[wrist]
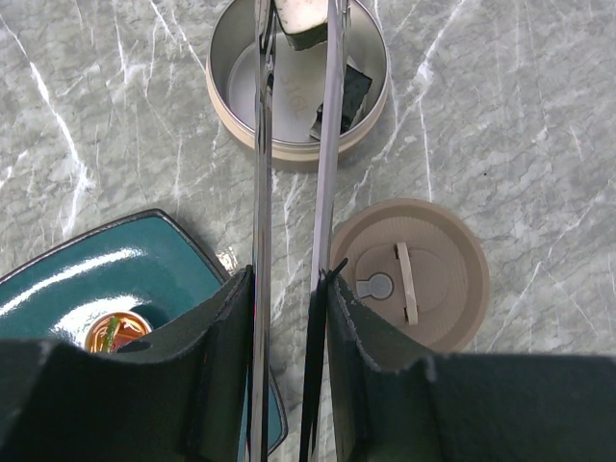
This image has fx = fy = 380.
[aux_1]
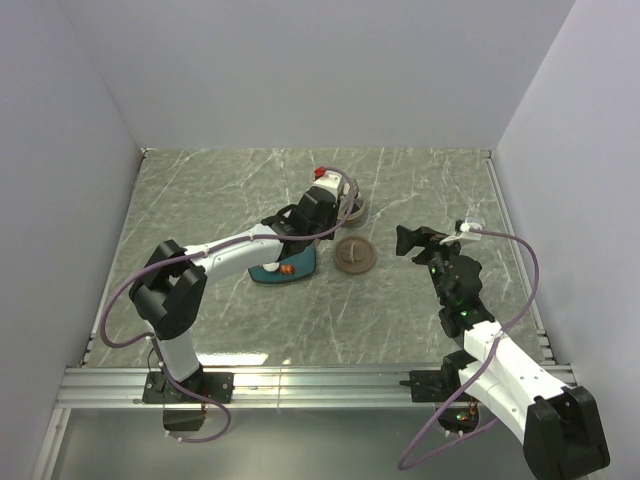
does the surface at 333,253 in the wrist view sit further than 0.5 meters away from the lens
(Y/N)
N
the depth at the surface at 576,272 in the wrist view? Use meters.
0.281 meters
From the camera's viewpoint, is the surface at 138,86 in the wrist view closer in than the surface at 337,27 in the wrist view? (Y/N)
N
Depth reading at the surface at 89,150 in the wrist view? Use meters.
0.267 meters
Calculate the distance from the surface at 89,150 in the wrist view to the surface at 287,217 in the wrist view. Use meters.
0.149 meters
